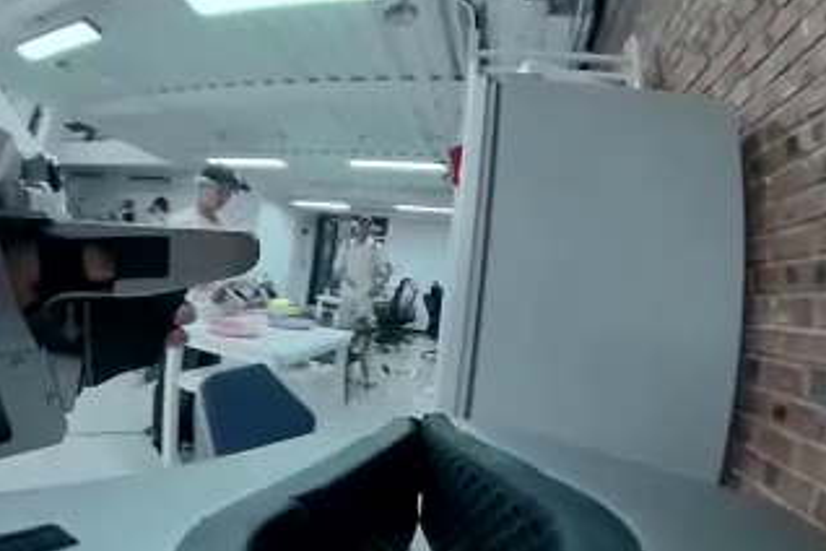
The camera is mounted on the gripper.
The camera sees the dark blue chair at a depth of 835 mm.
